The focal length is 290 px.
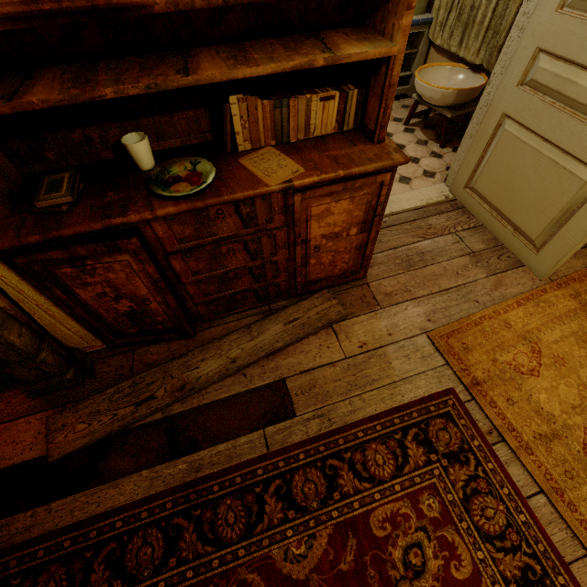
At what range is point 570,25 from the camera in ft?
5.24

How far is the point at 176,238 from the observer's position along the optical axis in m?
1.42

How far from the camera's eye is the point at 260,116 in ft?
4.59

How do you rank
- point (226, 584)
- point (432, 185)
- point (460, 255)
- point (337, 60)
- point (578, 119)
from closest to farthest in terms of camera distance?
1. point (337, 60)
2. point (226, 584)
3. point (578, 119)
4. point (460, 255)
5. point (432, 185)

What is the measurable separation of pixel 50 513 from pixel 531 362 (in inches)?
108

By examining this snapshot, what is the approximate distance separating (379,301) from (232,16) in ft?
5.66

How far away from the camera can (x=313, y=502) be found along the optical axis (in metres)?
1.42

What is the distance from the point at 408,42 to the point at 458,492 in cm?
474

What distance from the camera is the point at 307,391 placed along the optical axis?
5.70 ft

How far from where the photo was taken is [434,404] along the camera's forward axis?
1669 millimetres

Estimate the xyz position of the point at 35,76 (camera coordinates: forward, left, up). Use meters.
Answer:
(1.08, 0.95, 0.80)

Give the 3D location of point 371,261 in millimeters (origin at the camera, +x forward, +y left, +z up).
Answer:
(2305, -616, 248)

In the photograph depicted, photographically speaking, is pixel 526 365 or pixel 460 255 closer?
pixel 526 365

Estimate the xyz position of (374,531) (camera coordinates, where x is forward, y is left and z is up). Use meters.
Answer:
(1.35, -0.37, -1.10)

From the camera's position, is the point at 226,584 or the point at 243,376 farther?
the point at 243,376

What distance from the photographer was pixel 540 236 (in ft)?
6.72

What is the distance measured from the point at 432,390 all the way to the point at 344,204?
3.89ft

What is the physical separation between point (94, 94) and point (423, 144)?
10.7 ft

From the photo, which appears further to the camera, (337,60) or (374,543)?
(374,543)

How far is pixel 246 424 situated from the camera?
1.66m

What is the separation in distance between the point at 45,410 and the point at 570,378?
121 inches

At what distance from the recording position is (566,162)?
179 cm

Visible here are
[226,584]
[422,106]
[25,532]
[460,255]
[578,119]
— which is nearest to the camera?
[226,584]
